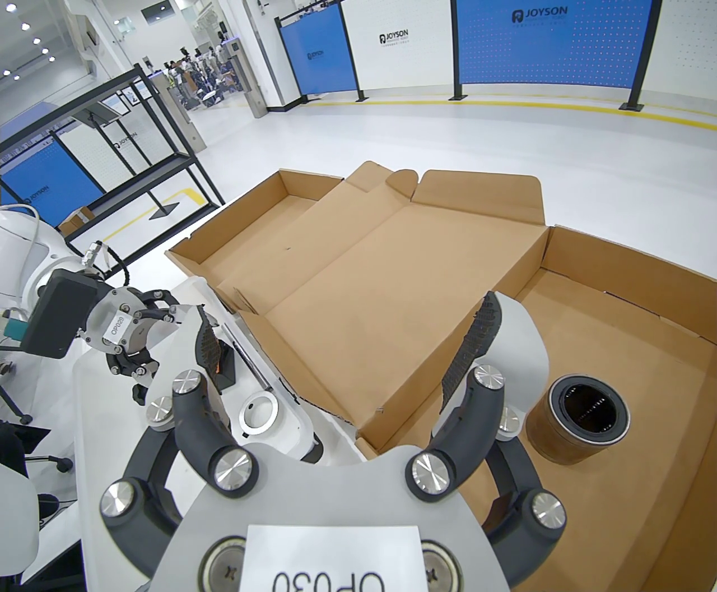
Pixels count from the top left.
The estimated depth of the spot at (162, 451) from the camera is 7.4 centimeters.
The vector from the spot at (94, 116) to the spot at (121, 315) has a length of 405.3 centimeters.
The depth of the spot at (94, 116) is 280.9 centimeters.
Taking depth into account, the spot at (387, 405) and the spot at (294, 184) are 54.8 centimeters apart.
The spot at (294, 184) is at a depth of 62.9 centimeters.
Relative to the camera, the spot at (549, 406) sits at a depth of 18.7 centimeters.
